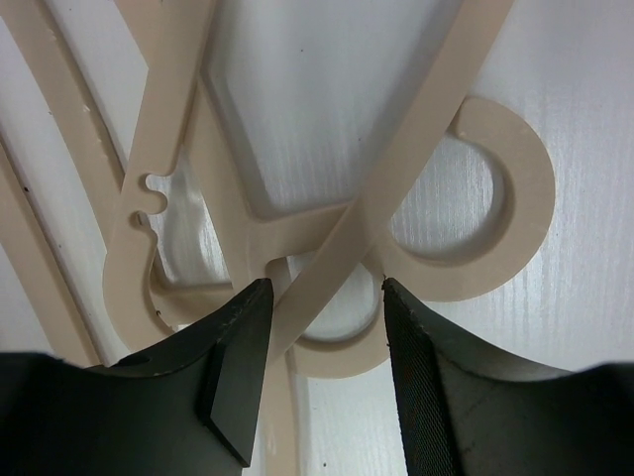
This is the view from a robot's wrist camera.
Query: Does the beige strip at (x=30, y=253) appear on the left or right relative to the tool tip?
Result: left
Query: After going 5 cm forward, am I still short of the beige strip at (x=30, y=253)?
Result: no
